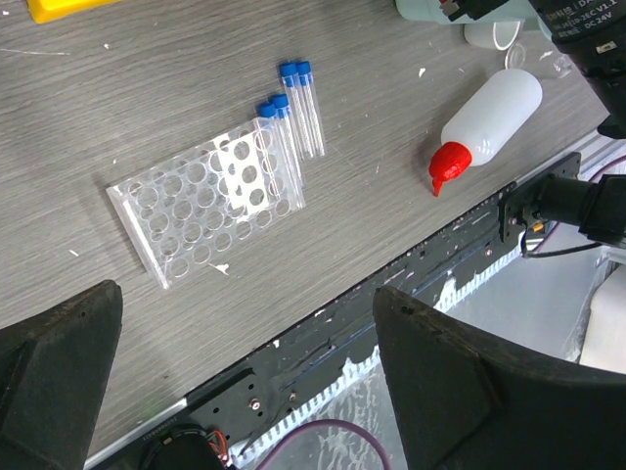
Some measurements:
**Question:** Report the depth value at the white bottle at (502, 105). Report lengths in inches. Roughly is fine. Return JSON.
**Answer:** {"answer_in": 17}

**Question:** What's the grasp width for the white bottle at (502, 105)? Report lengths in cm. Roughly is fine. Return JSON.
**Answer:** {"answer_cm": 6}

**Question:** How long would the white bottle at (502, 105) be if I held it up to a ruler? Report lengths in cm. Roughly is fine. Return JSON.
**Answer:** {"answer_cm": 15}

